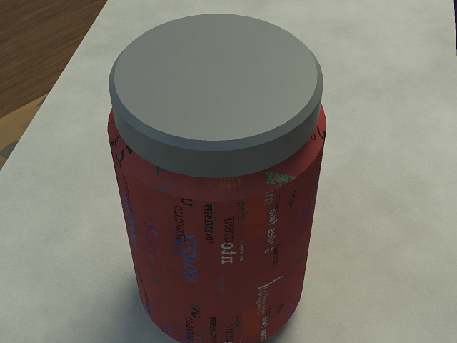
The estimated depth of the jar @ x=218, y=172 from the camera is 18.1 centimetres.
In this image, the depth of the point at x=312, y=132 is roughly 19.5 centimetres.
In this photo, of the point at x=292, y=129 and the point at x=96, y=3, the one closer to the camera is the point at x=292, y=129.
As far as I can tell, the point at x=310, y=284 is 28.2 centimetres from the camera.
Looking at the point at x=362, y=299 and the point at x=408, y=121, the one further back is the point at x=408, y=121.
The distance between the lens and the point at x=238, y=18 is 21.5 centimetres.
